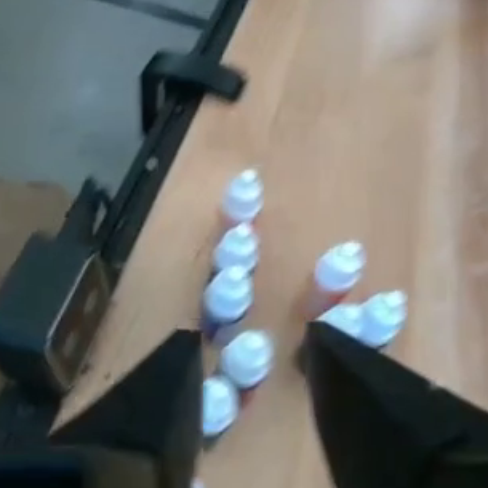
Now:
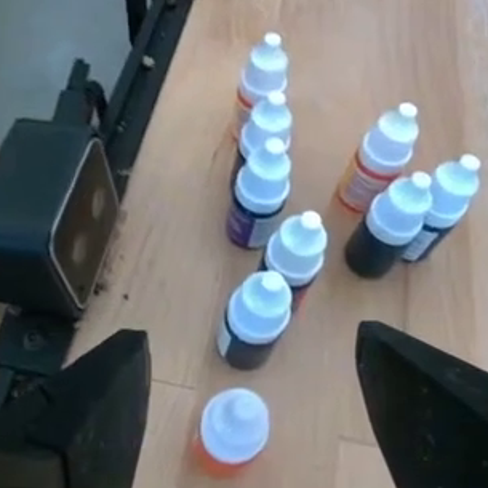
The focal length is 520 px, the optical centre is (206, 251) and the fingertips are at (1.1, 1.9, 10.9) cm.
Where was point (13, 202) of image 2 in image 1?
[22, 309]
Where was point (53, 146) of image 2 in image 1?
[57, 264]
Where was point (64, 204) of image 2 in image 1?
[61, 313]
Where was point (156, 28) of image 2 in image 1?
[162, 132]
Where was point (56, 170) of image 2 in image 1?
[58, 285]
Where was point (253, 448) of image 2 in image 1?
out of view
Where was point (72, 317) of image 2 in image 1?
[60, 393]
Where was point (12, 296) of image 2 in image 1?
[12, 373]
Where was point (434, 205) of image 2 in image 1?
[364, 331]
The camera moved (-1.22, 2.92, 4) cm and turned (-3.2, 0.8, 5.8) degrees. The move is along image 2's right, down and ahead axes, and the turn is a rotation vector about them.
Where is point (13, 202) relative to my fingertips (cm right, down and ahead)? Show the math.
Match in image 1: (22, 309)
Lens distortion: small
With the camera's turn undone = (22, 309) rotated by (3.2, -0.8, -5.8) degrees = (20, 299)
Shift in y = 299 − 202 = 97 px
Pixels from centre = 299 − 251 = 48 px
Depth = (focal length × move down − pixels from centre × move ahead) ÷ shift = (520 × 2.92 − 48 × 4) ÷ 97 = (1518.4 − 192) ÷ 97 = 1326.4 ÷ 97 = 13.7 cm
Right of the camera = (x − centre x) × depth ÷ focal length = (13 − 206) × 13.7 ÷ 520 = -5.1 cm
Down from the camera = (y − centre y) × depth ÷ focal length = (202 − 251) × 13.7 ÷ 520 = -1.3 cm
From the fingertips = (right, down, depth) − fingertips = (-5.1, -1.3, 13.7) − (1.1, 1.9, 10.9) = (-6.2, -3.2, 2.8) cm
If I closed now, would that point be between the fingertips? no
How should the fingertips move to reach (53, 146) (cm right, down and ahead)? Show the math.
Match in image 1: (57, 264)
Lens distortion: small
With the camera's turn undone = (57, 264) rotated by (3.2, -0.8, -5.8) degrees = (50, 250)
Shift in y = 250 − 146 = 104 px
Pixels from centre = 250 − 251 = -1 px
Depth = (focal length × move down − pixels from centre × move ahead) ÷ shift = (520 × 2.92 − (-1) × 4) ÷ 104 = (1518.4 − (-4)) ÷ 104 = 1522.4 ÷ 104 = 14.6 cm
Right of the camera = (x − centre x) × depth ÷ focal length = (53 − 206) × 14.6 ÷ 520 = -4.3 cm
Down from the camera = (y − centre y) × depth ÷ focal length = (146 − 251) × 14.6 ÷ 520 = -2.9 cm
From the fingertips = (right, down, depth) − fingertips = (-4.3, -2.9, 14.6) − (1.1, 1.9, 10.9) = (-5.4, -4.8, 3.7) cm
If I closed now, would that point be between the fingertips? no
